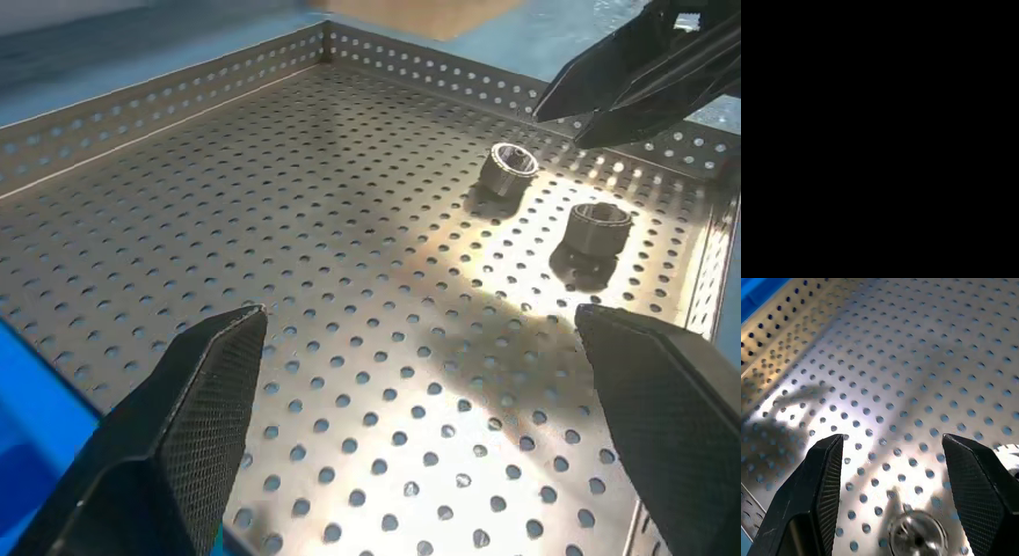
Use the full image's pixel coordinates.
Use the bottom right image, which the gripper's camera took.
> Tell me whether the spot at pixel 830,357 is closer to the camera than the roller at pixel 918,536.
No.
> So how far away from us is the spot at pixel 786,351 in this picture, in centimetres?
26.0 cm.
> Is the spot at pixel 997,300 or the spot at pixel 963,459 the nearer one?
The spot at pixel 963,459.
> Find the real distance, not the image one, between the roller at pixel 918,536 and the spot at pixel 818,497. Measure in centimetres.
12.0 cm.
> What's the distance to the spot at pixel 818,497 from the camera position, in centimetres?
6.3 cm.
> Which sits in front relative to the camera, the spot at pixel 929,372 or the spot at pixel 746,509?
The spot at pixel 746,509.
